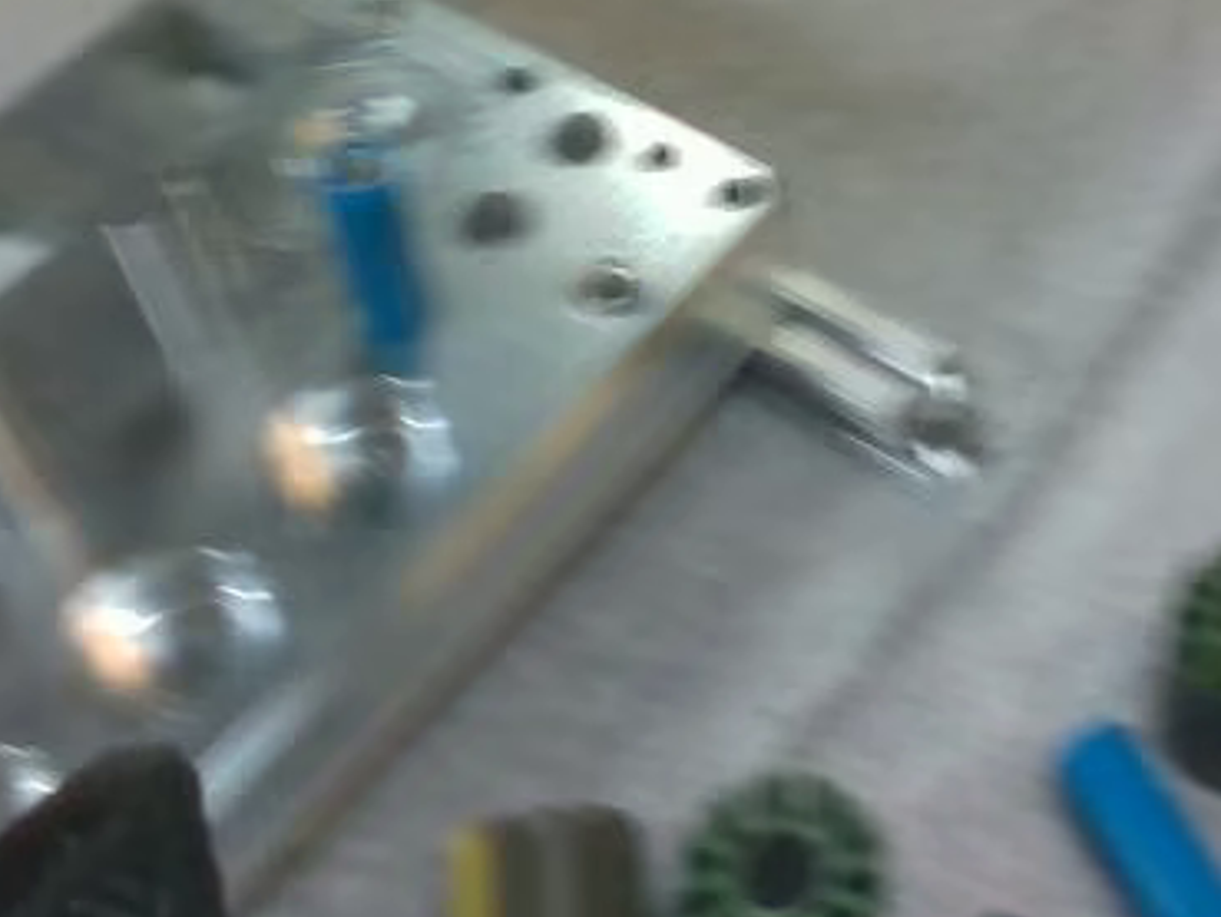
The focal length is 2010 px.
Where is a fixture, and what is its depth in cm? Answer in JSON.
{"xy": [160, 415], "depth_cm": 42.2}
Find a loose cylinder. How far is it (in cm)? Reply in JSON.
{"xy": [1166, 912], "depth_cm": 37.2}
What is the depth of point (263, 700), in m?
0.376
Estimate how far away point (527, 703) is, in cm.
42.7
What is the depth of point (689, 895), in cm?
36.2
